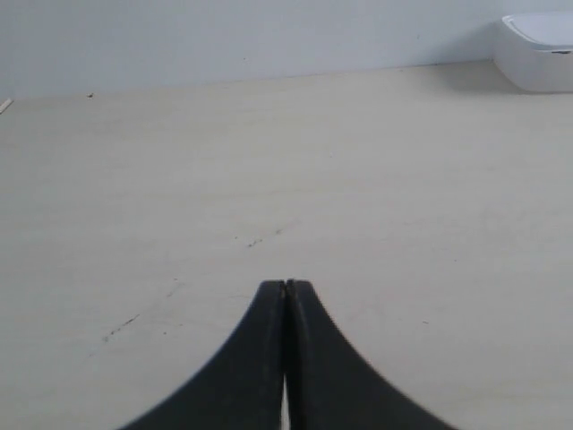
(1) Need depth of the container from the camera. Give it in m. Reply in plain English.
Solution: From the lens, the container is about 0.54m away.
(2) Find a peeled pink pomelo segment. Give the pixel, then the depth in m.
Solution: I can't spot any peeled pink pomelo segment.
